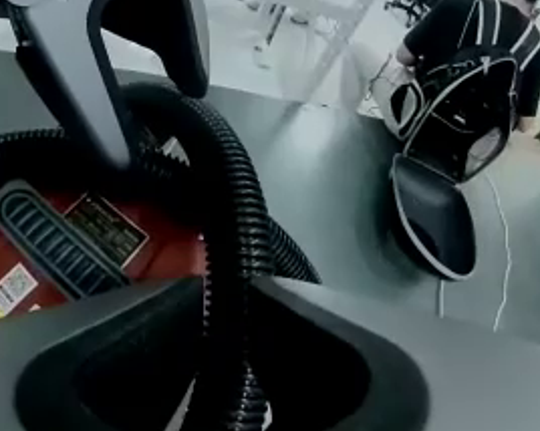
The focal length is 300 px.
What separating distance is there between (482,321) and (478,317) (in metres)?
0.025

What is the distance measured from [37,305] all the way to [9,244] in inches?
1.93

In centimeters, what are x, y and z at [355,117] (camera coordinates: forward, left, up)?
(116.4, -34.9, 37.2)

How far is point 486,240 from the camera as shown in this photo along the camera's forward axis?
1.170 metres

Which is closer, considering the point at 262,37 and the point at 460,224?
the point at 460,224

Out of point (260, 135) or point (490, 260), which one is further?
point (490, 260)

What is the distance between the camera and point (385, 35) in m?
2.686

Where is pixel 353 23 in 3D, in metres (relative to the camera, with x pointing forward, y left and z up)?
(0.825, -0.283, 0.583)

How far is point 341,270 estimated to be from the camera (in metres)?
0.835

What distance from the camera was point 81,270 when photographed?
0.172 metres

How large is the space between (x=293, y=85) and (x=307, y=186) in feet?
2.038

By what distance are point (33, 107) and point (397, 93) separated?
4.025 ft

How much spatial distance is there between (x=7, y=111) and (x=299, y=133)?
88.0 centimetres

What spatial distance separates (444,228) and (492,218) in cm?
47.1

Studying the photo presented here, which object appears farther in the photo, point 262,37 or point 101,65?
point 262,37

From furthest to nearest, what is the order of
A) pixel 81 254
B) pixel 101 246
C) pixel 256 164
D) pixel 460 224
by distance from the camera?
pixel 460 224 > pixel 256 164 > pixel 101 246 > pixel 81 254

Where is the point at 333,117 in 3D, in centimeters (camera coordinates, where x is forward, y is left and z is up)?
(110.6, -24.6, 35.6)

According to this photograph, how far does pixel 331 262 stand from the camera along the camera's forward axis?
834 millimetres

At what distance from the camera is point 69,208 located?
208 mm

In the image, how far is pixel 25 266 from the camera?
0.183 m

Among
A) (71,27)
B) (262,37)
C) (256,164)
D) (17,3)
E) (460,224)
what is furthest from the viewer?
(262,37)

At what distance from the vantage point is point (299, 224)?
0.842 m

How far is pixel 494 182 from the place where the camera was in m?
1.441
